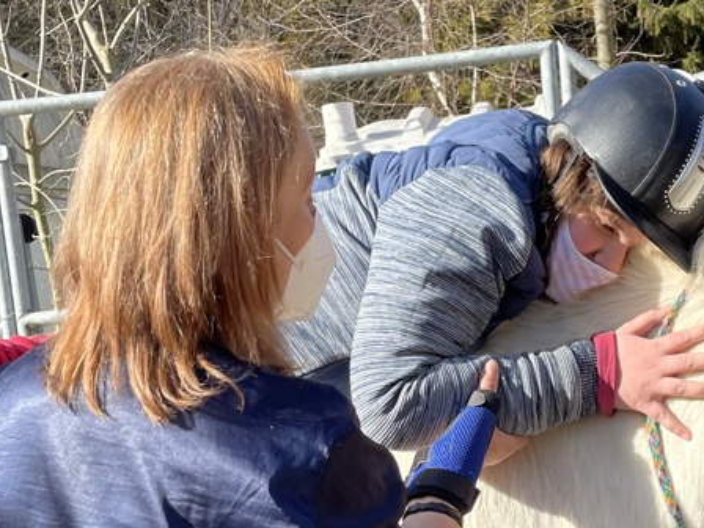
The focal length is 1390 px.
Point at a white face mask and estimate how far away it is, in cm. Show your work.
Pixel: (307, 275)
Edges: (286, 321), (324, 227)
Size in pixels = √((324 - 286)² + (321 - 227)²) = 101 px
Actual size ≈ 12.3 cm
Depth = focal length × actual size / size in pixels = 1390 × 12.3 / 101 = 169.3 cm
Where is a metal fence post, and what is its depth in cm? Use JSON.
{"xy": [8, 216], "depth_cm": 345.2}
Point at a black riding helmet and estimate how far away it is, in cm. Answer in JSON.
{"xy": [654, 150], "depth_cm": 192.5}
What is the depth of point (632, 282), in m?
2.035
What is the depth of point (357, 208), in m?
2.095
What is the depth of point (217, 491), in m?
1.449
